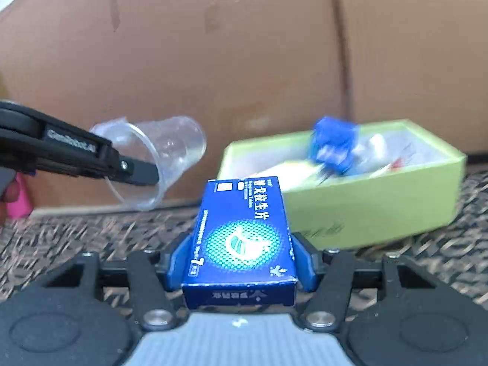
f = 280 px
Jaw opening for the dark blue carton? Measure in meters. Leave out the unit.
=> 0.041
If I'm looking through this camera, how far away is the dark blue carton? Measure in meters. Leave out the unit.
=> 0.105
